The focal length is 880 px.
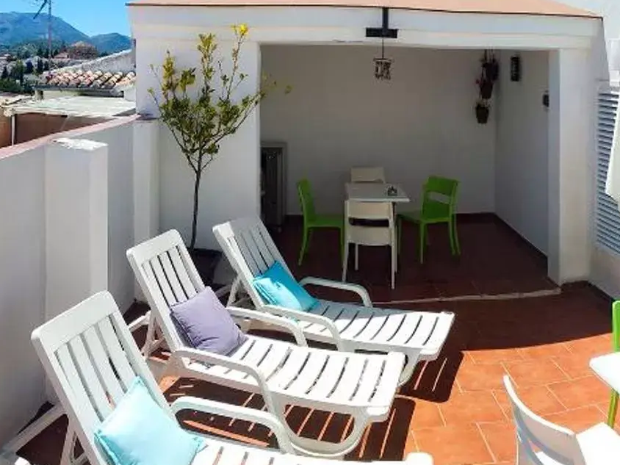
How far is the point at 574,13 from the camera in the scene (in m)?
7.65

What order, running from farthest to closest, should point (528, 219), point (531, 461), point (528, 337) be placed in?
point (528, 219), point (528, 337), point (531, 461)

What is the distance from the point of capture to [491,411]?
532cm

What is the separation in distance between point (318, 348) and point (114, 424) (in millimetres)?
2563

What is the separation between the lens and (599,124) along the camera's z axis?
25.2 ft

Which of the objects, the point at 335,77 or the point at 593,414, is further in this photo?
the point at 335,77

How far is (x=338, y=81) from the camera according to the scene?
11675 mm

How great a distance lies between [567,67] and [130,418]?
18.3 ft

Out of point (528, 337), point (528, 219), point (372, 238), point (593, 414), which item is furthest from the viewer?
point (528, 219)

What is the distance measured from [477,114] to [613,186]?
5525 millimetres

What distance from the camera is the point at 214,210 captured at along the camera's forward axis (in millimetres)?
7956

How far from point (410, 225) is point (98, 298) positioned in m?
7.42

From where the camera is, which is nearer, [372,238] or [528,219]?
[372,238]

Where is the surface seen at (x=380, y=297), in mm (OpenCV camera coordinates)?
(659, 589, 8039)

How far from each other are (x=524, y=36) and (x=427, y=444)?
411cm

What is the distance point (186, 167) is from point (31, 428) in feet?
11.8

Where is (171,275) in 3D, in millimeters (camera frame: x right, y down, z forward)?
(-870, 268, 5781)

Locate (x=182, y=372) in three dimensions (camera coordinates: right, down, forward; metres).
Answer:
(-0.70, 0.78, 5.06)

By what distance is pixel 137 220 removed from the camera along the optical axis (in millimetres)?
7065

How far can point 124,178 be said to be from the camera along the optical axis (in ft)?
22.3

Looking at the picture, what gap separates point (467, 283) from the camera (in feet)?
27.8

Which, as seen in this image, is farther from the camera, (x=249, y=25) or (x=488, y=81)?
(x=488, y=81)

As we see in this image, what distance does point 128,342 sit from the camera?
4.37m
